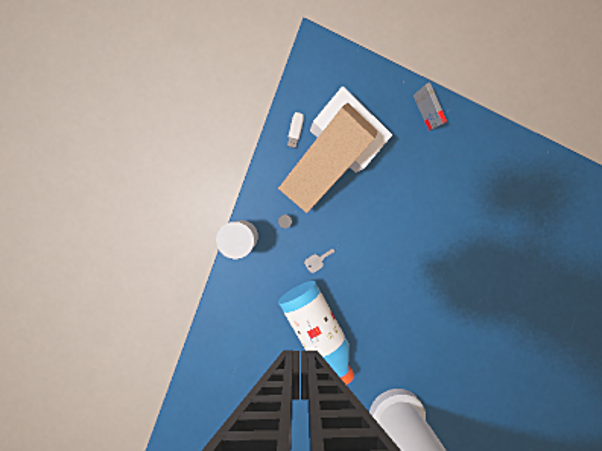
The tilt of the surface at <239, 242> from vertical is 90 deg.
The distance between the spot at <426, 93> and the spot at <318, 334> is 35.7cm.
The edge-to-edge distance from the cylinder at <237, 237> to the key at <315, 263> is 7.6cm.
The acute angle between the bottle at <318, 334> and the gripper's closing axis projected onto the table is 62 deg.
